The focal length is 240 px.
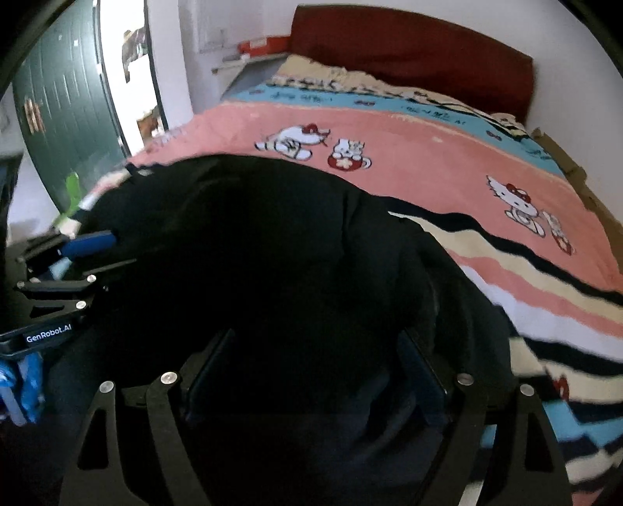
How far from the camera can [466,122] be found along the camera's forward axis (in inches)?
27.93

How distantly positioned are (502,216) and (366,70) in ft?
3.846

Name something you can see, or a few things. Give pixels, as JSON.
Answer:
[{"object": "green door", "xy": [66, 108]}]

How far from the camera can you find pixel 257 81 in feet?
3.612

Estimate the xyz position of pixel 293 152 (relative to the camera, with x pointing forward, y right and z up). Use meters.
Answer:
(0.449, -0.048, 0.229)

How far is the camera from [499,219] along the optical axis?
350 mm

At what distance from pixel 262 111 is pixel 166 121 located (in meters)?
0.881

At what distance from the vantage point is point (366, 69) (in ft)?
3.229

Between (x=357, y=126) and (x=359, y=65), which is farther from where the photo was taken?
(x=359, y=65)

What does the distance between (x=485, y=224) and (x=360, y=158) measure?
27.4 centimetres

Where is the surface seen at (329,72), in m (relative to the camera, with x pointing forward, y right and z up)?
(1.003, 0.064, 1.056)

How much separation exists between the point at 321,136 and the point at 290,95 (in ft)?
1.717

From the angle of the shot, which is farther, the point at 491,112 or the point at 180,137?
the point at 491,112

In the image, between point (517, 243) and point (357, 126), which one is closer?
point (517, 243)

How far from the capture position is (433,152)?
496 millimetres

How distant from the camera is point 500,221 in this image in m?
0.347

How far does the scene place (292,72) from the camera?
3.296ft

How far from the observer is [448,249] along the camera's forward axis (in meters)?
0.295
